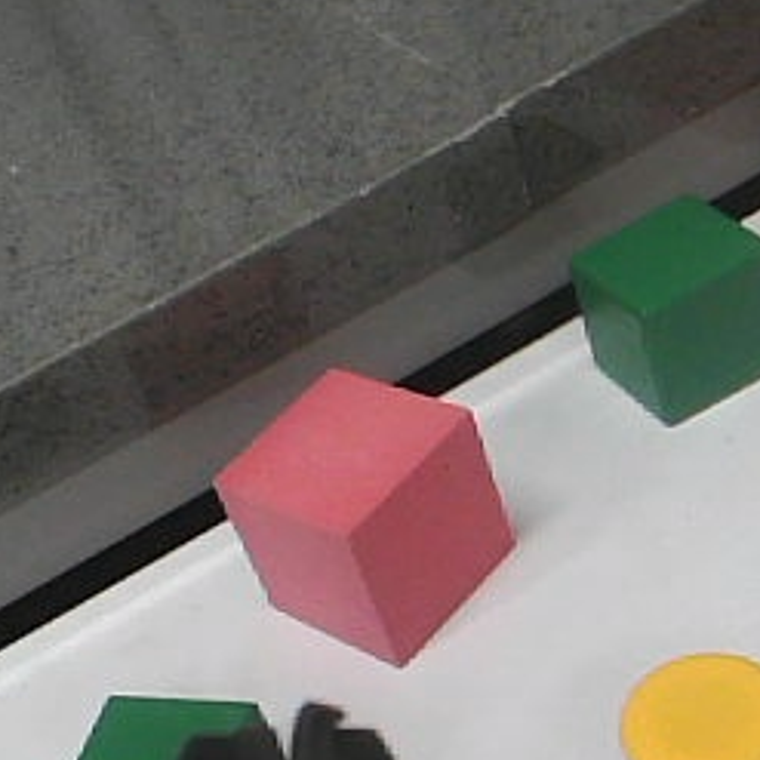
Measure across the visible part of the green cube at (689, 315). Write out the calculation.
Real size: about 6.5 cm
Edge pixels: (637, 223), (733, 391)
Size in pixels = sqrt((733 - 637)^2 + (391 - 223)^2) = 193 px
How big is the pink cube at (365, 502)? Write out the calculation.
Real size: about 8.2 cm
Edge pixels: (281, 418), (464, 601)
Size in pixels = sqrt((464 - 281)^2 + (601 - 418)^2) = 259 px
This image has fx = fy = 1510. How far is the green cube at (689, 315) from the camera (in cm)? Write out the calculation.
Depth = focal length * real size / size in pixels = 1510 * 6.5 / 193 = 50.9 cm
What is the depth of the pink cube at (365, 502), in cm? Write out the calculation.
Depth = focal length * real size / size in pixels = 1510 * 8.2 / 259 = 47.8 cm
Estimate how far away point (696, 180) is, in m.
0.562
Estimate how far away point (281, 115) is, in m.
0.568
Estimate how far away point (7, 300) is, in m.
0.532
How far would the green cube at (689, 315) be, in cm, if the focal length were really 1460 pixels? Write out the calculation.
Depth = focal length * real size / size in pixels = 1460 * 6.5 / 193 = 49.2 cm
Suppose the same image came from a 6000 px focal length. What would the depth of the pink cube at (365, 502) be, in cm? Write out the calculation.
Depth = focal length * real size / size in pixels = 6000 * 8.2 / 259 = 190.0 cm
